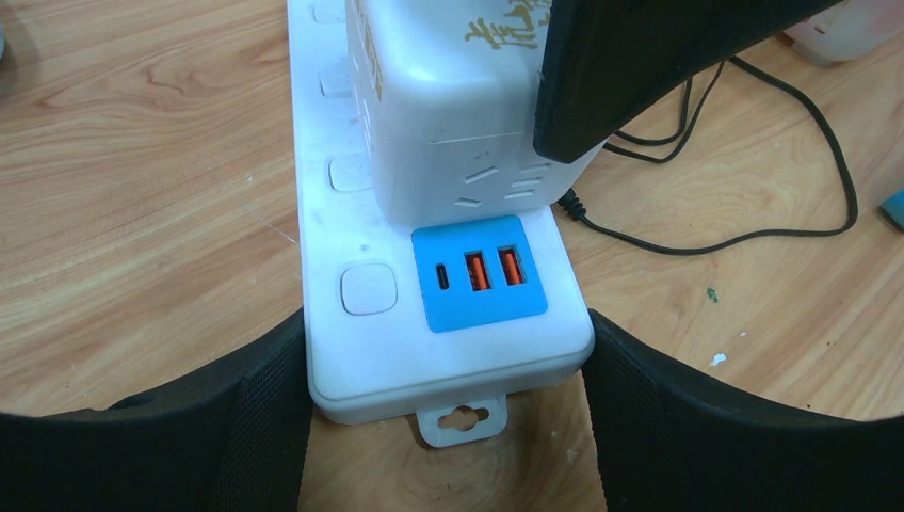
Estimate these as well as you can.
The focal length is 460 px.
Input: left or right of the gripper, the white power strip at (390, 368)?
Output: left
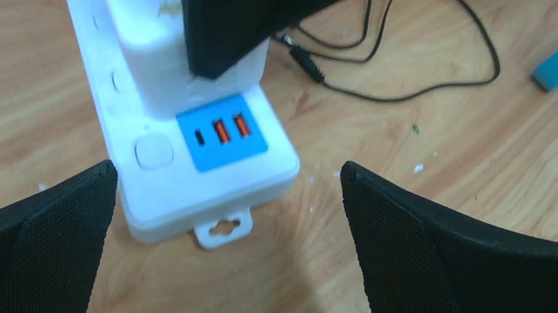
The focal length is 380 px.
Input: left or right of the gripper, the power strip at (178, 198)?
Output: left
